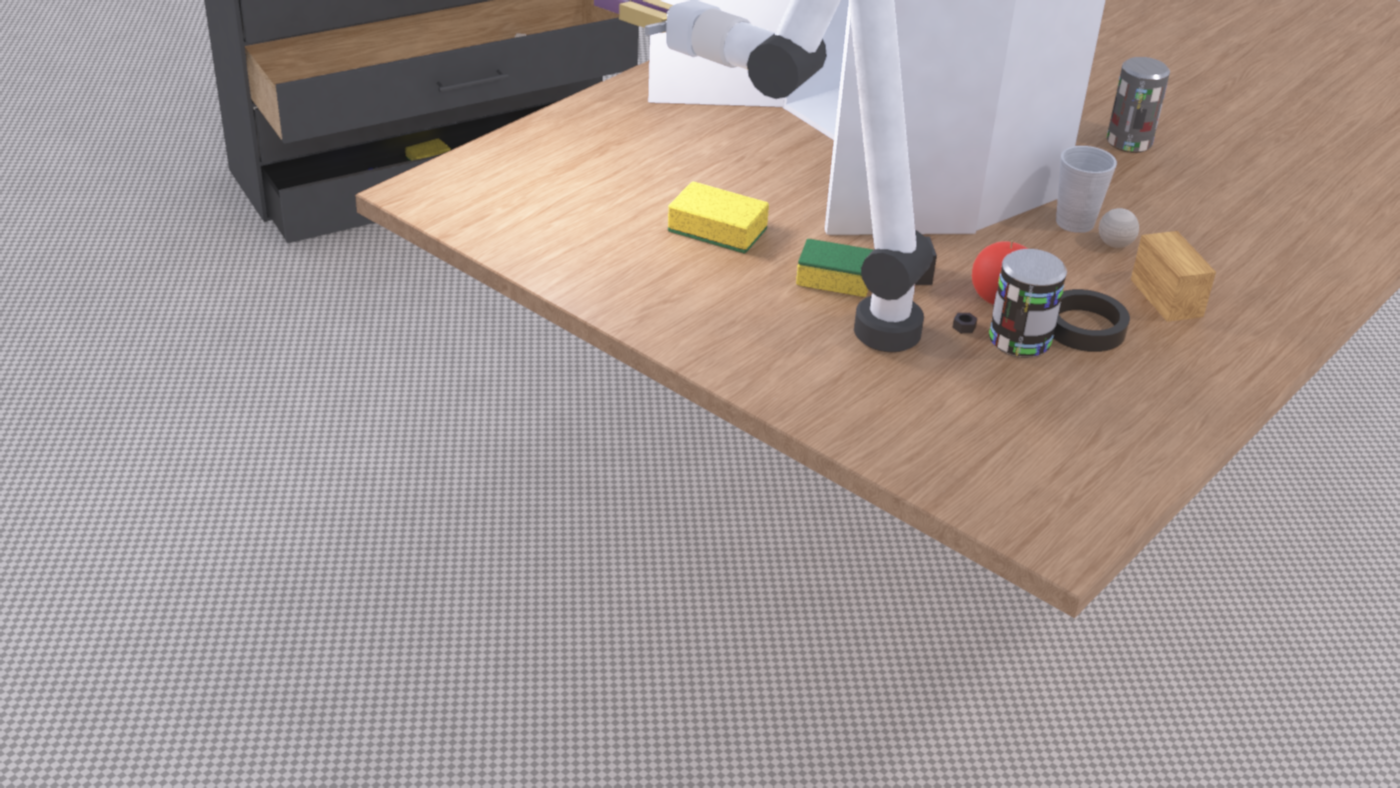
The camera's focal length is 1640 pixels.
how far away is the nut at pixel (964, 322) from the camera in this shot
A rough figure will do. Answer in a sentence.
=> The image puts the nut at pixel (964, 322) at a depth of 2.0 m.
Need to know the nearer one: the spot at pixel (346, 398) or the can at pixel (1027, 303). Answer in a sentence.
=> Of the can at pixel (1027, 303) and the spot at pixel (346, 398), the one nearer the lens is the can at pixel (1027, 303).
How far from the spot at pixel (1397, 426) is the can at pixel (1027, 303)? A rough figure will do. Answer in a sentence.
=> Measured point to point, the can at pixel (1027, 303) and the spot at pixel (1397, 426) are 1.9 m apart.
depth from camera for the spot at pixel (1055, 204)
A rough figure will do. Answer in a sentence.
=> Seen from the camera, the spot at pixel (1055, 204) lies at a depth of 2.2 m.
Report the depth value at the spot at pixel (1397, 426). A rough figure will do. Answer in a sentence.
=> The distance from the camera to the spot at pixel (1397, 426) comes out to 3.4 m.
